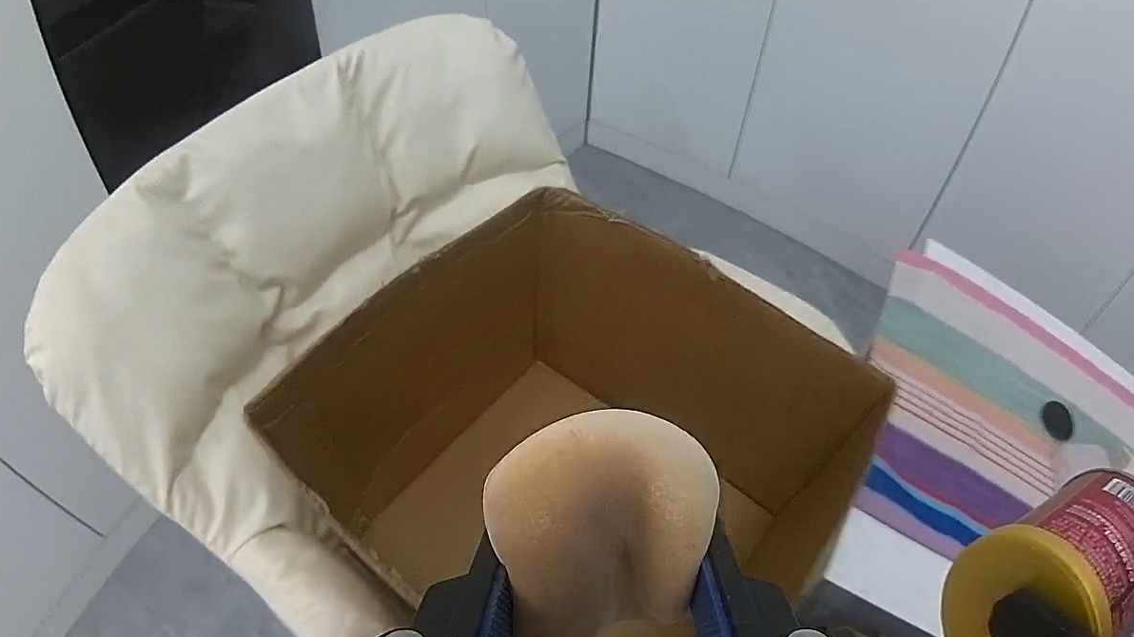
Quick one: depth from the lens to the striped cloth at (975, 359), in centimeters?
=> 60.1 cm
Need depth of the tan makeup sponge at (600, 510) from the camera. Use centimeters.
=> 10.1 cm
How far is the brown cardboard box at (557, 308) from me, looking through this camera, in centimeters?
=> 51.4 cm
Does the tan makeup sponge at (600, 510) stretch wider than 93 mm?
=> nope
